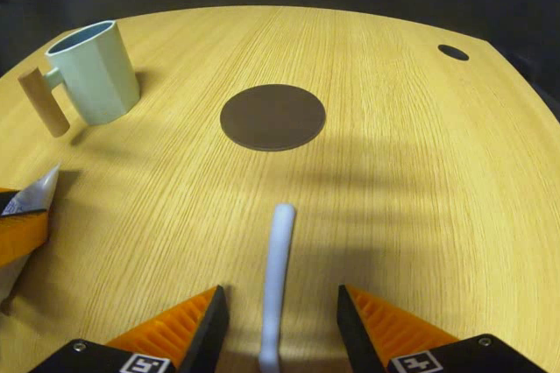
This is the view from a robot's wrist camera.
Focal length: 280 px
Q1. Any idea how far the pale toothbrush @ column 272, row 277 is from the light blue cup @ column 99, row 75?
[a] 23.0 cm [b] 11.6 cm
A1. a

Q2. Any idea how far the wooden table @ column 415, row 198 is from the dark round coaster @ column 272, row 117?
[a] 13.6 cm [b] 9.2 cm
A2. a

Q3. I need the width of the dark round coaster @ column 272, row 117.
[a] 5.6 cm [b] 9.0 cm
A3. b

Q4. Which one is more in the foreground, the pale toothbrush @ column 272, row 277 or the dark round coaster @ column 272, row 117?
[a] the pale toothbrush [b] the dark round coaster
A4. a

